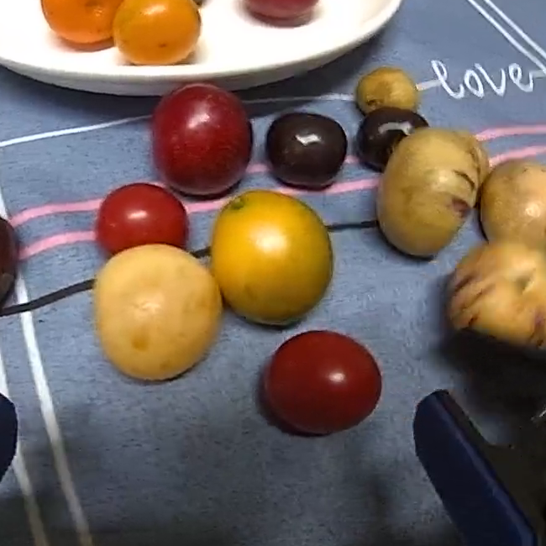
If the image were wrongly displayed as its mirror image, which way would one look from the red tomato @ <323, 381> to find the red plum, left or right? Right.
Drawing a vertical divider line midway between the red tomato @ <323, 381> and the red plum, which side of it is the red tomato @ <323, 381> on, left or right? Right.
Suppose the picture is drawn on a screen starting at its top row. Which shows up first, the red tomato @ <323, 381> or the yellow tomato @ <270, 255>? The yellow tomato.
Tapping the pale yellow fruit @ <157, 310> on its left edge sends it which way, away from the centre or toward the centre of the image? Toward the centre.
